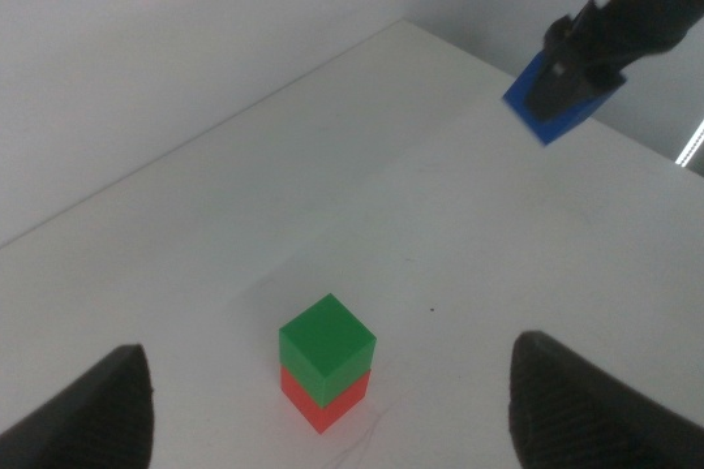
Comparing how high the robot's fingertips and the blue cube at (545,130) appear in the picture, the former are lower.
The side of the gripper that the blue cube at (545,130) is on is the right.
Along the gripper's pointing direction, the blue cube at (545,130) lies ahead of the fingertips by 286 millimeters.
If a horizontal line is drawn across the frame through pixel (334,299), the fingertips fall below it.
